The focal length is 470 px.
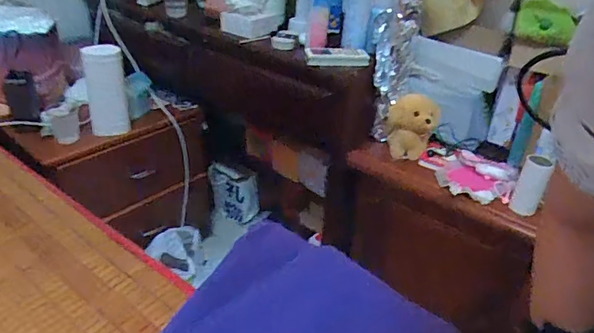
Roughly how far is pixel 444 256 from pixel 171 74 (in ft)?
2.721

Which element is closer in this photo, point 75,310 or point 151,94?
point 75,310

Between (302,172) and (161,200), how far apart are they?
15.10 inches

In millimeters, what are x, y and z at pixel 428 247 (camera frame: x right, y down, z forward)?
(257, 159, 909)

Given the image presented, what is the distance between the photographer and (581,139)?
30.7cm

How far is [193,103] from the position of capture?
1250 millimetres

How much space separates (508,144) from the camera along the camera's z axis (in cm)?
97.5

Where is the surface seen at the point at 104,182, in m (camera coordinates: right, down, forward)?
(-0.466, 0.039, 1.131)

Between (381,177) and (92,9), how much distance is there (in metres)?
1.009

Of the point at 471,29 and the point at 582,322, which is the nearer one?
the point at 582,322

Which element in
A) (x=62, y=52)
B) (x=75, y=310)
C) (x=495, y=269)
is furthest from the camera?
(x=62, y=52)

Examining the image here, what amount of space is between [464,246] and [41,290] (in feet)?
2.346

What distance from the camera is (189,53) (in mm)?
1151

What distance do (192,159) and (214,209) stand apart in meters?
0.208

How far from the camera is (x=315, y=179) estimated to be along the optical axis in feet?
3.942

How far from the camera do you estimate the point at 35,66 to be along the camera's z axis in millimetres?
1114

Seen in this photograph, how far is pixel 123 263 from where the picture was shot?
74.0 centimetres

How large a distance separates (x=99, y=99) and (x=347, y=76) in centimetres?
61.2

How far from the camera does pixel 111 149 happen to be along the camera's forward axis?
3.580ft

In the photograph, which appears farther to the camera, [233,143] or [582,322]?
[233,143]

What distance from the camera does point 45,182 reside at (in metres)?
0.932

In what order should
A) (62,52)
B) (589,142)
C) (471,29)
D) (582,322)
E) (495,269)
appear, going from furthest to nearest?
(62,52) → (471,29) → (495,269) → (582,322) → (589,142)

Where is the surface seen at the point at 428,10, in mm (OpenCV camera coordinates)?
(267, -316, 944)
